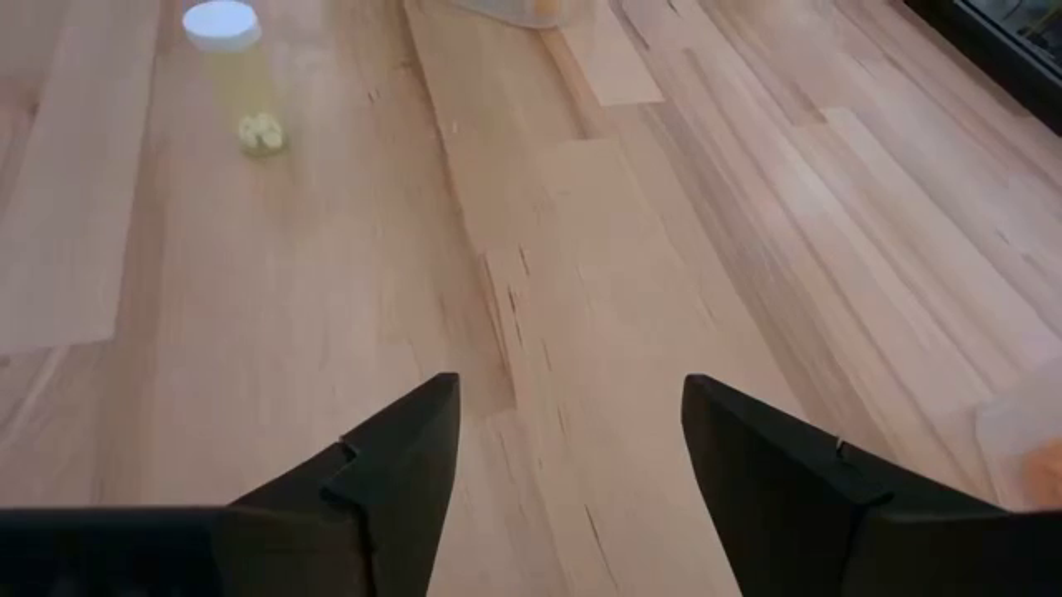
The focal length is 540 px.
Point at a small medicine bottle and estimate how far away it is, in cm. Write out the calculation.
Pixel: (223, 27)
Edges: (216, 88), (267, 63)
Size in the image = sqrt((267 - 216)**2 + (88 - 63)**2) = 57 px
Actual size ~ 2.4 cm
Depth = focal length * actual size / size in the image = 540 * 2.4 / 57 = 22.7 cm
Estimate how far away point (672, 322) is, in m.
0.231
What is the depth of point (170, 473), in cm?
17.6
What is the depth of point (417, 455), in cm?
7.5
